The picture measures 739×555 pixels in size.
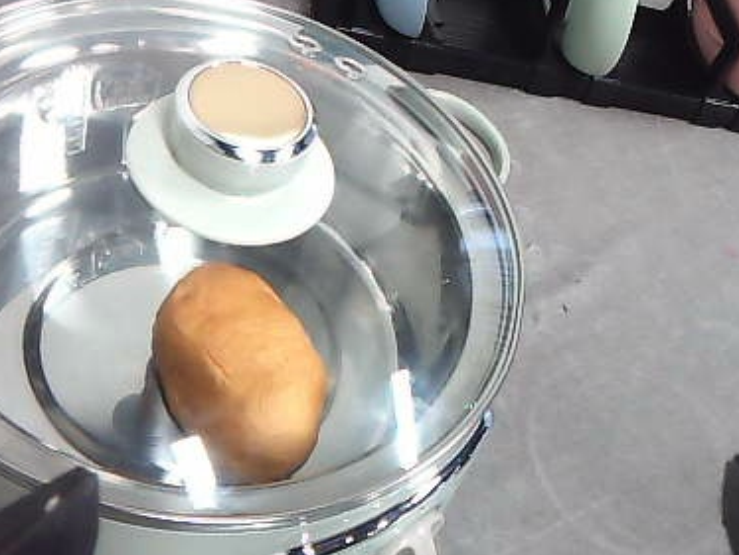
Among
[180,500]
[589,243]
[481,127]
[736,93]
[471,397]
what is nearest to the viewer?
[180,500]

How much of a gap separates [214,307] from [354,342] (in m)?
0.106

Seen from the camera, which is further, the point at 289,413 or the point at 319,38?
the point at 319,38

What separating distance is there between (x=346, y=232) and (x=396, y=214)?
3.9 centimetres

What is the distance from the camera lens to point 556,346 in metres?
0.530

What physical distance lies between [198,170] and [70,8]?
0.415ft

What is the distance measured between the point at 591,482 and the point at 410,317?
0.145m

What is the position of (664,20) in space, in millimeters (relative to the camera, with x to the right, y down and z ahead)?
(251, -218, 749)

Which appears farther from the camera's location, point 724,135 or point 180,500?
point 724,135

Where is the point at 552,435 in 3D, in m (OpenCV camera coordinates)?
(0.101, 0.088, 0.492)

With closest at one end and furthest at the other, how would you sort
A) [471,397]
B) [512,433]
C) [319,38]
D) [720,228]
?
[471,397] → [319,38] → [512,433] → [720,228]

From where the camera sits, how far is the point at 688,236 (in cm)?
62.5

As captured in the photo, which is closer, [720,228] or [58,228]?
[58,228]

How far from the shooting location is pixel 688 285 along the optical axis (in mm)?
595

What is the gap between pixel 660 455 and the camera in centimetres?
50.4

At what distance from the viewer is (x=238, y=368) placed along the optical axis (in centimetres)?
34.3

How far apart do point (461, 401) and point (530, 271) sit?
0.249 m

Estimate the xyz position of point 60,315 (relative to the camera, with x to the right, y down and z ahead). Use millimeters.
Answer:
(-135, 16, 405)

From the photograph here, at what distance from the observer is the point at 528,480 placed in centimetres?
47.1

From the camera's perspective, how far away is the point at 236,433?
347 millimetres

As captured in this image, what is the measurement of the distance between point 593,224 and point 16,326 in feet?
1.225

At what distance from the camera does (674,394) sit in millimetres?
534

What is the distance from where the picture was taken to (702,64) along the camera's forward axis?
711 mm
